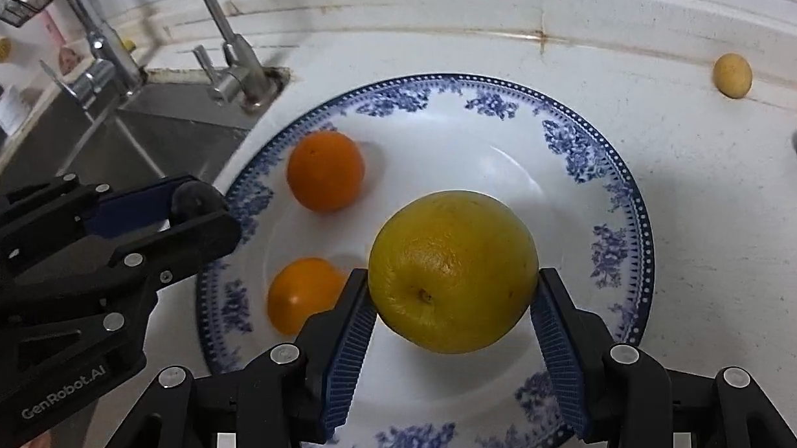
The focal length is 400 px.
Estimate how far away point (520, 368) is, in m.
0.134
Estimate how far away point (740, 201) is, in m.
0.169
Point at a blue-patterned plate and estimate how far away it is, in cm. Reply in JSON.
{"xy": [431, 425], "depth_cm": 12.4}
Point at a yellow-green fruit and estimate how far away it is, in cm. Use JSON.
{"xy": [452, 263], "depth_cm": 9.6}
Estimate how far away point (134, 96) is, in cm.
37.8
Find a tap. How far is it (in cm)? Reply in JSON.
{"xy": [244, 76], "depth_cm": 27.7}
